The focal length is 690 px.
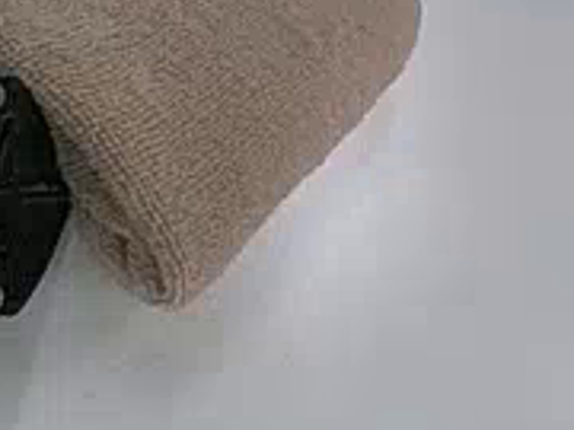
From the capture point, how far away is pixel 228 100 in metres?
0.228

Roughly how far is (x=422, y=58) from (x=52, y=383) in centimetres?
24.6

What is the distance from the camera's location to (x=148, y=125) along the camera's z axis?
20.5 centimetres

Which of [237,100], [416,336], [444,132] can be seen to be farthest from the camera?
[444,132]

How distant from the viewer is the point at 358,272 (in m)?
0.281

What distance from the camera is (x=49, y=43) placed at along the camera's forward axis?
190 mm

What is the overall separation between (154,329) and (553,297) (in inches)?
9.36

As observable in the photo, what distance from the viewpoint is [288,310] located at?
0.252 meters

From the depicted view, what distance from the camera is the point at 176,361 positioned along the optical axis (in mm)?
217

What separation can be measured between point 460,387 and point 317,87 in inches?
5.67

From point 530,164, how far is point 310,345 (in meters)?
0.204

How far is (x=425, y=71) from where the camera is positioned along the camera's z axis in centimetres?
35.3

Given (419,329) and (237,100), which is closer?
(237,100)

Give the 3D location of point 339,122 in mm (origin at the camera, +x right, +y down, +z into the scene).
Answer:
(21, -37, 273)

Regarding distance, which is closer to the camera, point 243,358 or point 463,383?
point 243,358

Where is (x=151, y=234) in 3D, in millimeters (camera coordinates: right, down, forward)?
(-39, 5, 200)

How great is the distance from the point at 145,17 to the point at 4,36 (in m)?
0.047

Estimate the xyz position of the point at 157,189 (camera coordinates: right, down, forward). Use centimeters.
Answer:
(-3.7, -0.8, 20.1)

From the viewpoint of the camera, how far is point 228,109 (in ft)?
0.747

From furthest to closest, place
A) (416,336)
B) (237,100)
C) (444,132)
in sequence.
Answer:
1. (444,132)
2. (416,336)
3. (237,100)

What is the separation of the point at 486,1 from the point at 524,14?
4.3 centimetres

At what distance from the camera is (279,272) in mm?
254

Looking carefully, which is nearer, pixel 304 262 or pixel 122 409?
pixel 122 409
